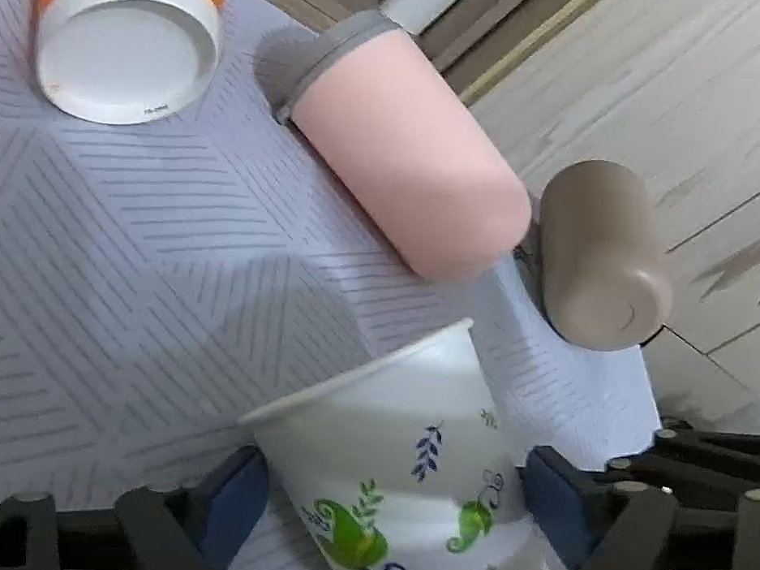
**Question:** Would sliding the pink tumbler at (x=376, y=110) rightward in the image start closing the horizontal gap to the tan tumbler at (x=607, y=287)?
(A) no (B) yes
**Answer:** B

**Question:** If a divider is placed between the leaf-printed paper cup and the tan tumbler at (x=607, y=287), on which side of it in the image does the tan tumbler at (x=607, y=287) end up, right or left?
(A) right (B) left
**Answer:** A

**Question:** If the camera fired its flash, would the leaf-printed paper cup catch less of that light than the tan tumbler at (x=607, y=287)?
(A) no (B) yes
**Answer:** A

